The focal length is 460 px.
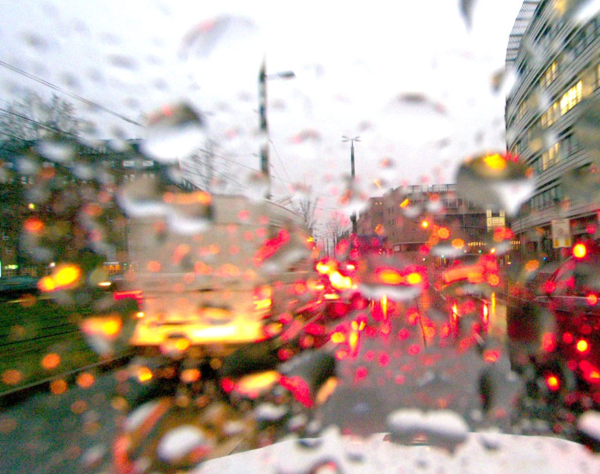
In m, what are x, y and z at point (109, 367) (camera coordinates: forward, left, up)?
(6.63, 2.34, -1.69)

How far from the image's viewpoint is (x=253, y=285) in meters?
6.47

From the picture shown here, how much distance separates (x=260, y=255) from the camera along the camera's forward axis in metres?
6.51

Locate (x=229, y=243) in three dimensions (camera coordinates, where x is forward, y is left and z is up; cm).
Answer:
(656, 87, -10)

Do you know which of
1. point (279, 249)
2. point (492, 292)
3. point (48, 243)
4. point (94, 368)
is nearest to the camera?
point (279, 249)

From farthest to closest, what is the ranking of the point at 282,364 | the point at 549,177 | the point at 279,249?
the point at 549,177 > the point at 279,249 > the point at 282,364

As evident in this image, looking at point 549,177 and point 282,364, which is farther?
point 549,177

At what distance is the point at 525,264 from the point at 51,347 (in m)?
27.4

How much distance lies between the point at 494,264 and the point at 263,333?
51.4 metres

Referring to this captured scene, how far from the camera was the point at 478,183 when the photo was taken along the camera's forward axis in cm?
5237

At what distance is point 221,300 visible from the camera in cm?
651

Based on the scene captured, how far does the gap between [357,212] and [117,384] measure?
24.1 metres

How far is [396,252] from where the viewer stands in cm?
2912

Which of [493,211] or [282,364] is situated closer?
[282,364]

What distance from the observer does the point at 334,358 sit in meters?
13.9

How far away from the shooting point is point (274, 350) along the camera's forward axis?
254 inches

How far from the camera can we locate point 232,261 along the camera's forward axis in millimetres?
6551

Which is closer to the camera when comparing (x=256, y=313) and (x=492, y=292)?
(x=256, y=313)

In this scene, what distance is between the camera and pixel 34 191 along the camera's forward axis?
184 feet

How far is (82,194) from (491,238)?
4450 cm

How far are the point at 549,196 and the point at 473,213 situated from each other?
2505cm

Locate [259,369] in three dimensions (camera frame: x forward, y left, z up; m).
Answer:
(6.35, 0.48, -1.76)

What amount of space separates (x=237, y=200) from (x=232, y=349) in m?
1.97
